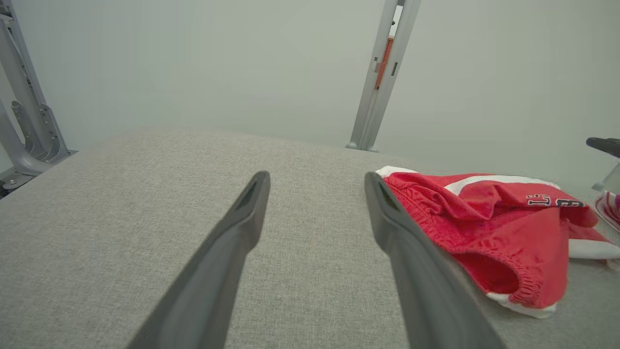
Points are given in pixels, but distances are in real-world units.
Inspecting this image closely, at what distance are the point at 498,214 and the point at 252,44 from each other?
64.4 cm

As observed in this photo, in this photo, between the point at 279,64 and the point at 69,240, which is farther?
the point at 279,64

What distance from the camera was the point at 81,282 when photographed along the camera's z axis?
7.01 inches

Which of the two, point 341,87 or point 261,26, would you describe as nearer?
point 261,26

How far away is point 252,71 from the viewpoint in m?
0.666

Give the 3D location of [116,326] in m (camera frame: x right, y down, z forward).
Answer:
(-0.137, 0.114, 0.159)

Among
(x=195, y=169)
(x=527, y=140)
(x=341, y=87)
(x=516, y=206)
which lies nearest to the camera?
(x=516, y=206)

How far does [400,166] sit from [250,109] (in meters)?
0.489

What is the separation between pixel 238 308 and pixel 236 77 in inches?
24.85

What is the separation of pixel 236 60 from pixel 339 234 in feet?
1.935

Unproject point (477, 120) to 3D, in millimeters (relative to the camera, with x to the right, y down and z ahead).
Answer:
(519, -141, 719)

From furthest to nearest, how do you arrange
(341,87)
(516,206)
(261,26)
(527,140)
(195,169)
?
(527,140), (341,87), (261,26), (195,169), (516,206)

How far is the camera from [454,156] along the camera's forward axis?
0.785 meters

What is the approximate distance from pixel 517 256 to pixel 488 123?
0.666 m

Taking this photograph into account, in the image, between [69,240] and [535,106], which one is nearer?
[69,240]

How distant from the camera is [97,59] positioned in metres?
0.642

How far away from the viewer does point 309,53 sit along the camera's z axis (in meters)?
0.641

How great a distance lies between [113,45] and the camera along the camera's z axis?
62.5cm

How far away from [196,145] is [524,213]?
1.467 feet

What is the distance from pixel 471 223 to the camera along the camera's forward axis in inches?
10.20

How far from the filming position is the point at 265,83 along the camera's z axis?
68.2 centimetres

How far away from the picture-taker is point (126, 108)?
72.0 cm

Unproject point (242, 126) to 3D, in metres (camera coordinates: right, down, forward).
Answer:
(-0.212, -0.128, 0.749)
